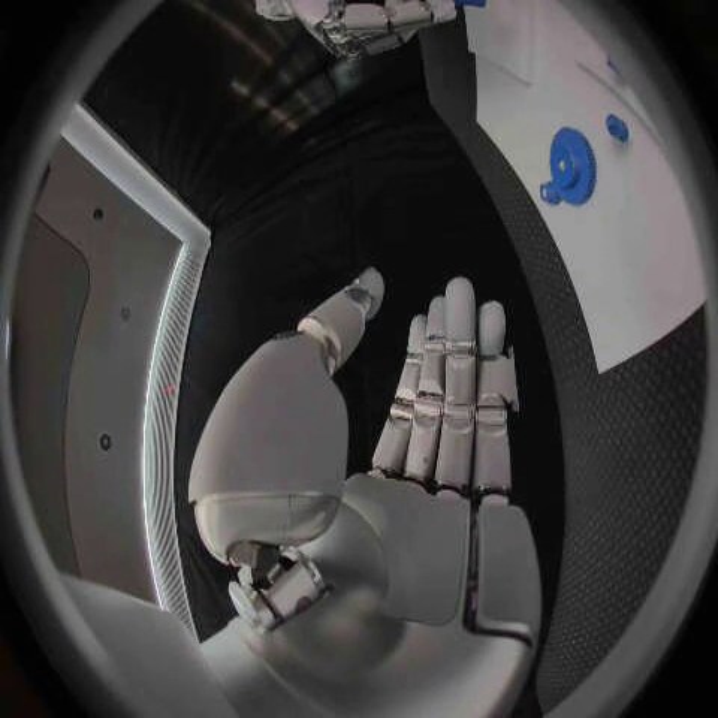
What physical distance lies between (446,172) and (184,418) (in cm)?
202.7

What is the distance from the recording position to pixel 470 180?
26.53 inches

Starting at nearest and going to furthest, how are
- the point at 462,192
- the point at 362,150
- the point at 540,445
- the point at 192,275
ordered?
the point at 540,445 < the point at 462,192 < the point at 362,150 < the point at 192,275

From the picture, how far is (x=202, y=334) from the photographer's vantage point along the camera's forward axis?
1194 millimetres

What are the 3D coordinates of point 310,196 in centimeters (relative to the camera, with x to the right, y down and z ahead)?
(-30.6, -76.6, 102.8)

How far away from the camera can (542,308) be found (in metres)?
0.231

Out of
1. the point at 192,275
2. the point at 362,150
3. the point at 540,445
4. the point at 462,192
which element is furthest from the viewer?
the point at 192,275

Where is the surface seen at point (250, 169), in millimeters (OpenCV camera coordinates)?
(-834, -1133, 1125)

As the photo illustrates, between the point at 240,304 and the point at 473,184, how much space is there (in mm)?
1306

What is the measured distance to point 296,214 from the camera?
103.8 cm

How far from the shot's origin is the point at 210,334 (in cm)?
114.8

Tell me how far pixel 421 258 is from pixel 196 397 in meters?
1.490

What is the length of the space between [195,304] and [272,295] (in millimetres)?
1023

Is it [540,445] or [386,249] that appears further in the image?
[386,249]

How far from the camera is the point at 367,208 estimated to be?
85.4cm

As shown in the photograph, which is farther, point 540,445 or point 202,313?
point 202,313

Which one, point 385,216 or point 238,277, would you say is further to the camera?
point 238,277

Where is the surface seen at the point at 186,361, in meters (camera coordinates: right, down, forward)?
(-1.386, 0.011, 1.243)

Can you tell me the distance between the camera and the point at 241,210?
1.347m

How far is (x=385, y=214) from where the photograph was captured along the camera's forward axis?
0.811 metres

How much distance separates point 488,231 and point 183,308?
205.7 centimetres

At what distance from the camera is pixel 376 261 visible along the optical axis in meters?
0.781

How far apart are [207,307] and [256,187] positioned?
0.842 m
